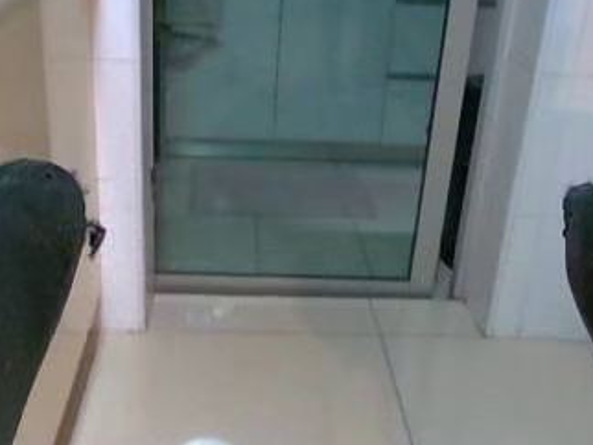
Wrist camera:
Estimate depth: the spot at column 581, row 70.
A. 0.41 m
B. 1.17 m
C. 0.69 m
B
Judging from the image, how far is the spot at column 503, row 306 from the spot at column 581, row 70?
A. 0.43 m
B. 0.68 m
A
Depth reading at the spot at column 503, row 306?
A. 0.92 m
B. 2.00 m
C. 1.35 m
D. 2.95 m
C
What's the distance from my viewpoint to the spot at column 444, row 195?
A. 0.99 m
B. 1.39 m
B
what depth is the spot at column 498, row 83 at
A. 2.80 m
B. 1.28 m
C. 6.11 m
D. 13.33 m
B
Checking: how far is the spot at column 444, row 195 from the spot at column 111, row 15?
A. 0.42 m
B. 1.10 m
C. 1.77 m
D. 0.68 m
D
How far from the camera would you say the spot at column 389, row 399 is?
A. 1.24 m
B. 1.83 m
A
